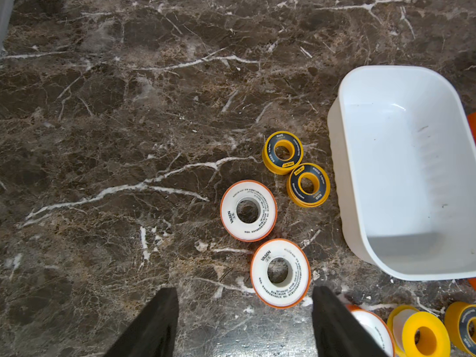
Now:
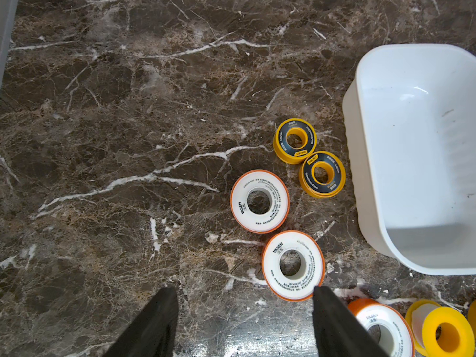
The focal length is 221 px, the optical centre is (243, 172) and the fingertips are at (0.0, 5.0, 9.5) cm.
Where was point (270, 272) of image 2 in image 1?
[259, 280]
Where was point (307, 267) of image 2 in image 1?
[293, 275]
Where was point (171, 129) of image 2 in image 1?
[163, 140]
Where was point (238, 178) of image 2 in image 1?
[228, 187]
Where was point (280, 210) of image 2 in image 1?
[268, 219]
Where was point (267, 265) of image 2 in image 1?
[255, 273]
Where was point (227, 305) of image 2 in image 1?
[216, 313]
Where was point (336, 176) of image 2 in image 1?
[322, 186]
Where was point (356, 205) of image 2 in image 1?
[340, 214]
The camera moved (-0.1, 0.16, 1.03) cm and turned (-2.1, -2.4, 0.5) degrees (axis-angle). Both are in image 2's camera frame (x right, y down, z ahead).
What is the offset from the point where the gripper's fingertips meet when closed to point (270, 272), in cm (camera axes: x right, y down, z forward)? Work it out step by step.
Same point in image 1: (259, 280)
Lens distortion: small
With the camera's turn undone = (259, 280) rotated by (2.1, 2.4, -0.5) degrees = (269, 270)
Shift in y = 270 - 272 = -2 px, too small to triangulate
Depth by eye ~ 24.9 cm
Right of the camera ~ 3.1 cm
Down from the camera ~ 10.6 cm
From the fingertips = (right, down, depth) - fingertips = (3.1, 10.6, 24.9) - (0.0, 5.0, 9.5) = (3.1, 5.6, 15.4) cm
Would the fingertips close on that exact spot? no
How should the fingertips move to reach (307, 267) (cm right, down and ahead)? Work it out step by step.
Same point in image 1: (293, 275)
Lens distortion: small
With the camera's turn undone = (293, 275) rotated by (2.1, 2.4, -0.5) degrees = (303, 266)
Shift in x = 303 - 307 = -4 px, too small to triangulate
Depth by eye ~ 25.2 cm
Right of the camera ~ 7.3 cm
Down from the camera ~ 10.2 cm
From the fingertips = (right, down, depth) - fingertips = (7.3, 10.2, 25.2) - (0.0, 5.0, 9.5) = (7.3, 5.2, 15.7) cm
Would the fingertips close on that exact spot? no
